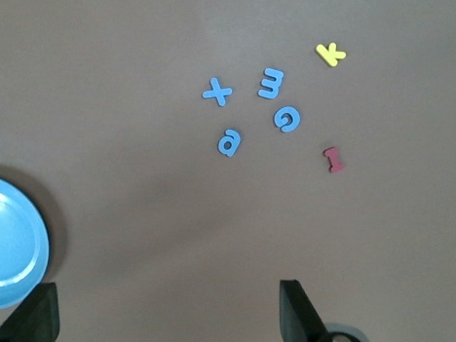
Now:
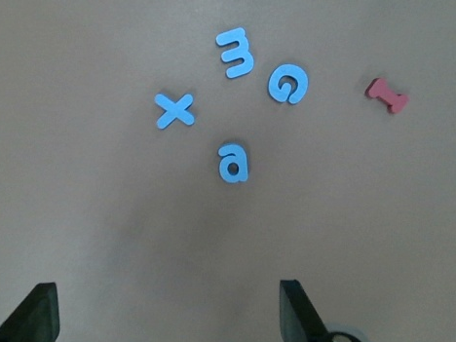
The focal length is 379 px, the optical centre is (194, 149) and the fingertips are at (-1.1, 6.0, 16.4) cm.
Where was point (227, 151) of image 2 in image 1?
[230, 133]
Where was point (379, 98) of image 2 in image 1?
[328, 159]
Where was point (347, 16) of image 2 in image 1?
[340, 103]
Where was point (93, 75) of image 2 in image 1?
[185, 42]
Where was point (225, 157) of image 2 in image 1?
[228, 136]
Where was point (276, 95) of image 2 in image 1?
[277, 120]
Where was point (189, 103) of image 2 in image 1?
[228, 94]
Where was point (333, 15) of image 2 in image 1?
[334, 98]
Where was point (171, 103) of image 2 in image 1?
[218, 87]
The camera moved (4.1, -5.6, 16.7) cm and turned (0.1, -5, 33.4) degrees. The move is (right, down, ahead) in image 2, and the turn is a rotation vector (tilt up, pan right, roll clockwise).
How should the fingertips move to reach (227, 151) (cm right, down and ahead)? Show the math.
Match in image 1: (230, 133)
Lens distortion: small
Corrected for the turn = (230, 133) rotated by (-0.1, 5, -33.4) degrees = (247, 107)
Parallax in y = 107 - 151 = -44 px
Pixels from centre = 107 - 149 = -42 px
Depth = (focal length · move down - pixels from centre · move ahead) / parallax = (379 · (-5.6) - (-42) · 16.7) / (-44) = (-2122.4 - (-701.4)) / (-44) = -1421 / (-44) = 32.3 cm
Right of the camera = (x - centre x) · depth / focal length = (227 - 194) · 32.3 / 379 = 2.8 cm
Down from the camera = (y - centre y) · depth / focal length = (151 - 149) · 32.3 / 379 = 0.2 cm
From the fingertips = (right, down, depth) - fingertips = (2.8, 0.2, 32.3) - (-1.1, 6.0, 16.4) = (3.9, -5.8, 15.9) cm
Between the fingers? no
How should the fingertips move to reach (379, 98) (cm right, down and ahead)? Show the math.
Match in image 1: (328, 159)
Lens distortion: small
Corrected for the turn = (328, 159) rotated by (-0.1, 5, -33.4) degrees = (347, 72)
Parallax in x = 347 - 379 = -32 px
Pixels from centre = 347 - 194 = 153 px
Depth = (focal length · move right - pixels from centre · move ahead) / parallax = (379 · 4.1 - 153 · 16.7) / (-32) = (1553.9 - 2555.1) / (-32) = -1001.2 / (-32) = 31.3 cm
Right of the camera ≈ 15.5 cm
Down from the camera ≈ -4.3 cm
From the fingertips = (right, down, depth) - fingertips = (15.5, -4.3, 31.3) - (-1.1, 6.0, 16.4) = (16.6, -10.3, 14.9) cm
Between the fingers? no
